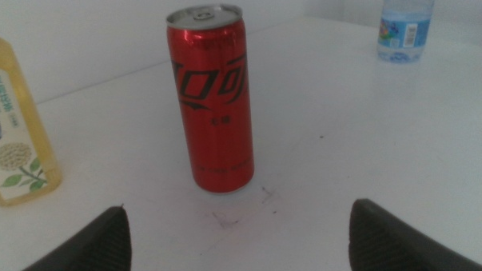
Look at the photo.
depth at the tea bottle located at column 6, row 130	30 cm
the tea bottle located at column 6, row 130 sideways distance from gripper	18 cm left
lateral correction for the can located at column 213, row 97	Left
